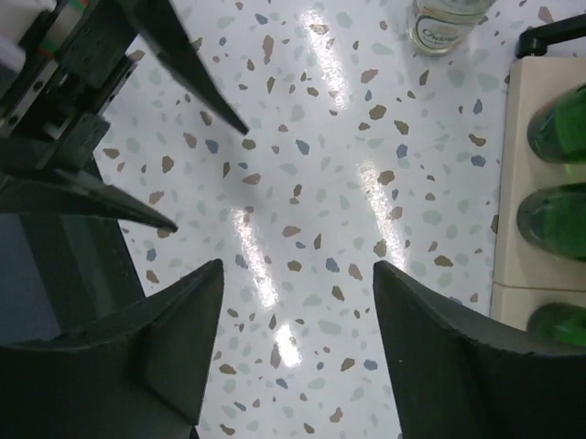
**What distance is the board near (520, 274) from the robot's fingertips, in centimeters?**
31.0cm.

